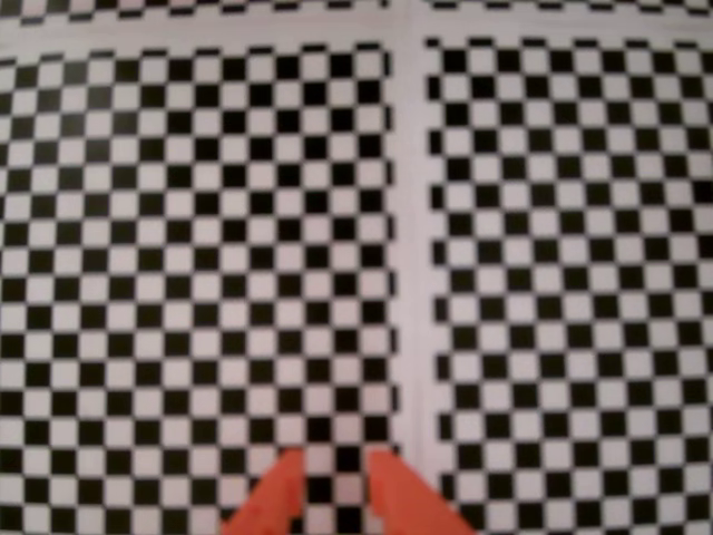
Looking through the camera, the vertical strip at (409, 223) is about 9 cm away.
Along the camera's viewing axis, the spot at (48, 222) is 9 cm out.
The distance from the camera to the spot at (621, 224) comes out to 9 cm.
